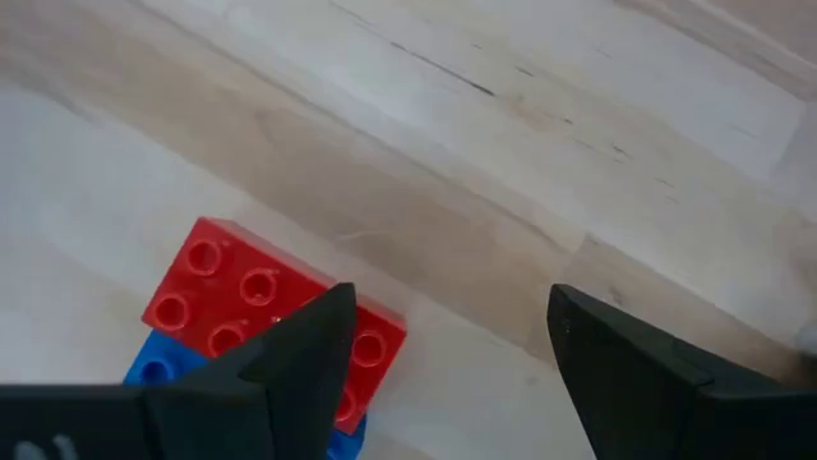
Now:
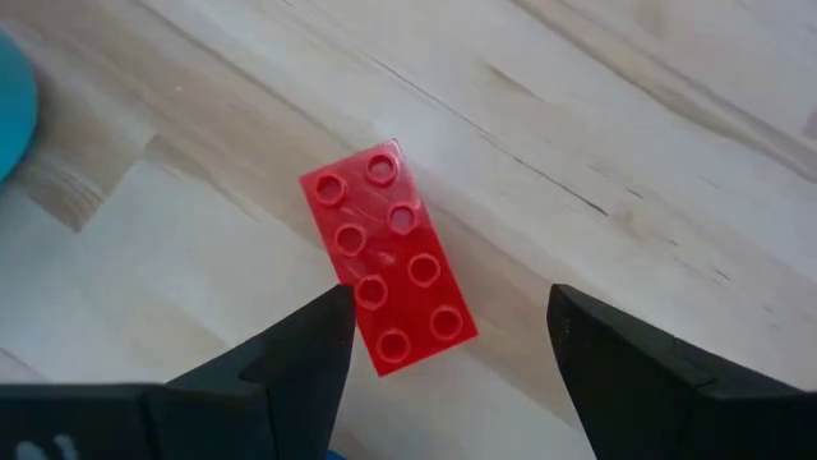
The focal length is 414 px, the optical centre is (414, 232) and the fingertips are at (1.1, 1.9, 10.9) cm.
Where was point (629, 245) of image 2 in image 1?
[522, 128]
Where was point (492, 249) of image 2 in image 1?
[390, 153]
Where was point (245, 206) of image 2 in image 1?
[99, 122]
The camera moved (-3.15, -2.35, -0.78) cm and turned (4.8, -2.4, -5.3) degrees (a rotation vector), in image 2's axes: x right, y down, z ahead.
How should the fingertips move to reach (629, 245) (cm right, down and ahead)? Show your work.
Same point in image 1: (522, 128)
Lens distortion: small
Without the rotation = (522, 128) rotated by (-4.8, 2.4, 5.3) degrees = (546, 174)
Disparity in x = 546 - 629 = -83 px
Pixels from centre = 546 - 414 = 132 px
Depth = (focal length * move right - pixels from centre * move ahead) / disparity = (414 * (-3.15) - 132 * (-0.78)) / (-83) = (-1304.1 - (-102.96)) / (-83) = -1201.14 / (-83) = 14.5 cm
Right of the camera = (x - centre x) * depth / focal length = (629 - 414) * 14.5 / 414 = 7.5 cm
Down from the camera = (y - centre y) * depth / focal length = (245 - 232) * 14.5 / 414 = 0.5 cm
From the fingertips = (right, down, depth) - fingertips = (7.5, 0.5, 14.5) - (1.1, 1.9, 10.9) = (6.4, -1.4, 3.6) cm
Between the fingers? no
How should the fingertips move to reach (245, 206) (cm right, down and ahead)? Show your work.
Same point in image 1: (99, 122)
Lens distortion: small
Without the rotation = (99, 122) rotated by (-4.8, 2.4, 5.3) degrees = (141, 135)
Disparity in x = 141 - 245 = -104 px
Pixels from centre = 141 - 414 = -273 px
Depth = (focal length * move right - pixels from centre * move ahead) / disparity = (414 * (-3.15) - (-273) * (-0.78)) / (-104) = (-1304.1 - 212.94) / (-104) = -1517.04 / (-104) = 14.6 cm
Right of the camera = (x - centre x) * depth / focal length = (245 - 414) * 14.6 / 414 = -6.0 cm
Down from the camera = (y - centre y) * depth / focal length = (206 - 232) * 14.6 / 414 = -0.9 cm
From the fingertips = (right, down, depth) - fingertips = (-6.0, -0.9, 14.6) - (1.1, 1.9, 10.9) = (-7.1, -2.8, 3.7) cm
Between the fingers? no
